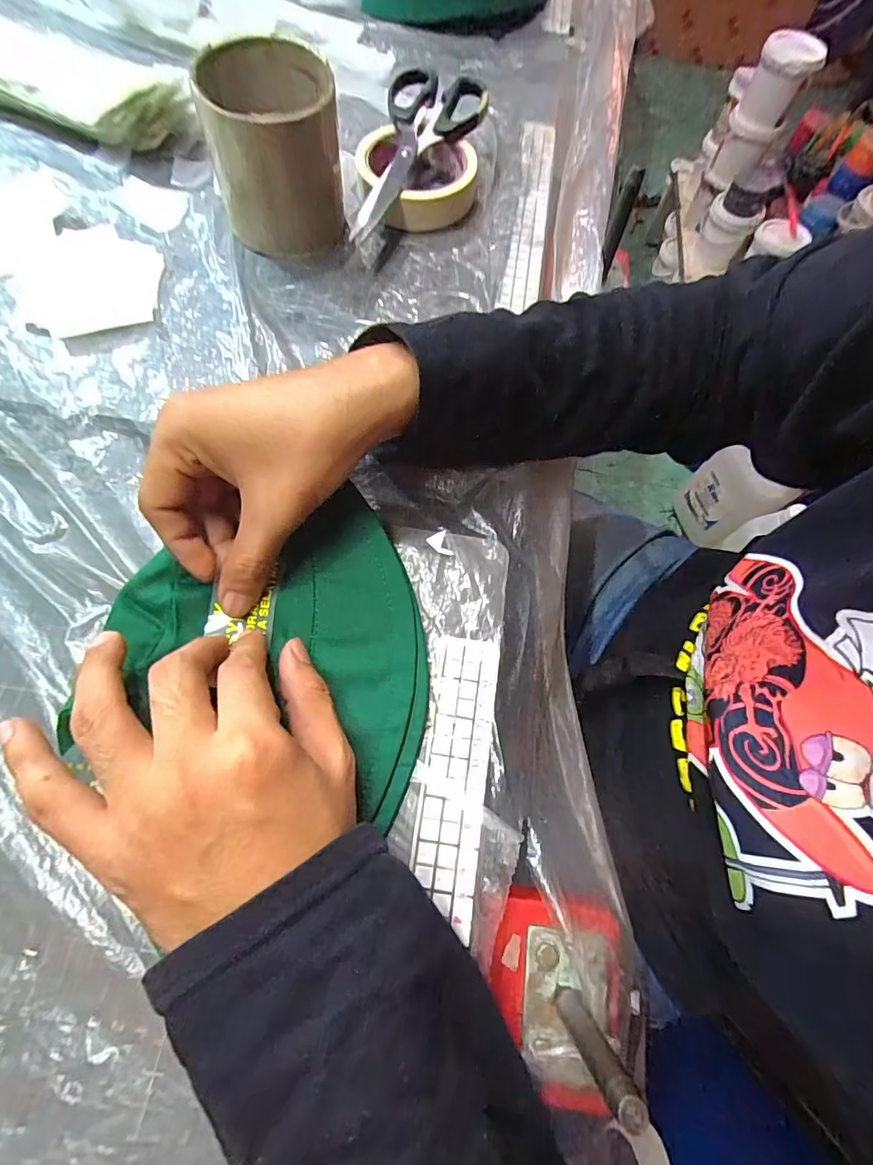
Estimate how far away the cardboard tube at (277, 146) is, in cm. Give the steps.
Endpoints: (259, 35), (276, 258)
Actual span ≈ 15.8 cm
Apparent span = √((276 - 259)² + (258 - 35)²) = 224 px
Focal length ≈ 480 px
Depth = focal length · actual span / apparent span = 480 · 15.8 / 224 = 33.9 cm
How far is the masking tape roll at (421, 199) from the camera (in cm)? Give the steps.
Endpoints: (356, 179), (478, 179)
Actual span ≈ 9.8 cm
Apparent span = 478 - 356 = 122 px
Depth = focal length · actual span / apparent span = 480 · 9.8 / 122 = 38.6 cm
